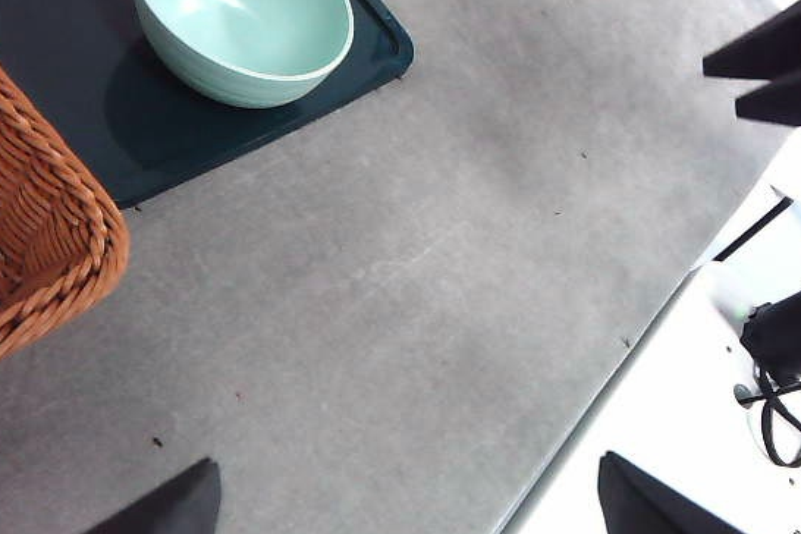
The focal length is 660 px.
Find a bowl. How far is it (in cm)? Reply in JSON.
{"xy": [242, 22], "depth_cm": 42.3}
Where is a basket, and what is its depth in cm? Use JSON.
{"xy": [12, 241], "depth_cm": 29.7}
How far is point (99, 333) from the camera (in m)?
0.315
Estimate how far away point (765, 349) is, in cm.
52.2
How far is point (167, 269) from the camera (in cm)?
34.3
